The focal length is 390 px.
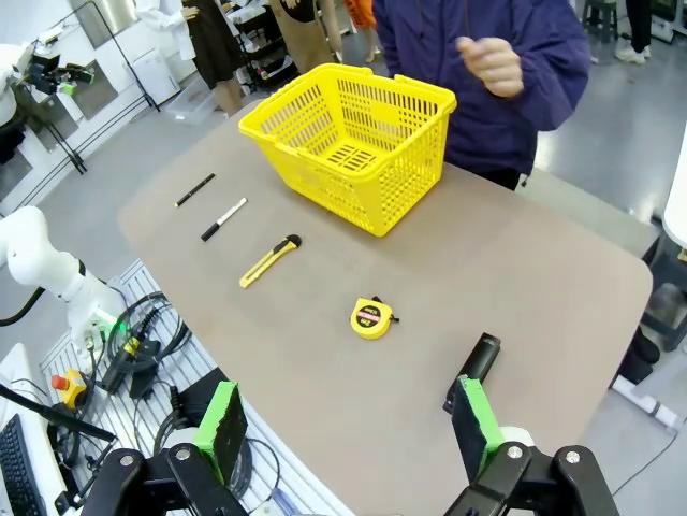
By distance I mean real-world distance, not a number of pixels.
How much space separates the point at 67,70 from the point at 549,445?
1.237 meters

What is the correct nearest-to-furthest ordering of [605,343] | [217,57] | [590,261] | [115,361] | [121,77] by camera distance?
[605,343] < [590,261] < [115,361] < [217,57] < [121,77]

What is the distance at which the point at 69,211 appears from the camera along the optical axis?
288.5cm

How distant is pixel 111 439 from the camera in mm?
646

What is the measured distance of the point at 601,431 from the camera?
1109 mm

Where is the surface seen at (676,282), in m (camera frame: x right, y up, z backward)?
(1.174, -0.053, -1.014)

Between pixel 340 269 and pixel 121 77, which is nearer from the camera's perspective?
pixel 340 269

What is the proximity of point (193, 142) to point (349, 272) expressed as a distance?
268.0 centimetres

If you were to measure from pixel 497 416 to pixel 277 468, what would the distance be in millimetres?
406

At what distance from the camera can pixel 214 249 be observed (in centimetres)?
80.0

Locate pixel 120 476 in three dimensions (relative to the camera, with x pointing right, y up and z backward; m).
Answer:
(-0.056, -0.052, -0.076)

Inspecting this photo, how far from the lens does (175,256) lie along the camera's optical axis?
0.823 meters

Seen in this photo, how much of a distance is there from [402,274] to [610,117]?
236.5 cm

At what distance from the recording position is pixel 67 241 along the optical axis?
2.611m

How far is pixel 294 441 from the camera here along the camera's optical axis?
52.8cm

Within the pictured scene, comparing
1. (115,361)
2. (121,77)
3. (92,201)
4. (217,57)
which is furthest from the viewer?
(121,77)

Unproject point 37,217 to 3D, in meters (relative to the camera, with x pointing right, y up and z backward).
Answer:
(-0.724, 0.117, -0.715)

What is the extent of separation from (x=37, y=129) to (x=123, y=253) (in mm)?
2171

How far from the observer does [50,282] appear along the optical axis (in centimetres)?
73.4

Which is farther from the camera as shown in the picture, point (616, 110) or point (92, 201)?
point (92, 201)

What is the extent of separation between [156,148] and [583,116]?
330.0 cm

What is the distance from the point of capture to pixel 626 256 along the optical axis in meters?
0.551

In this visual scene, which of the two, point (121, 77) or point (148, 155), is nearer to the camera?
point (148, 155)
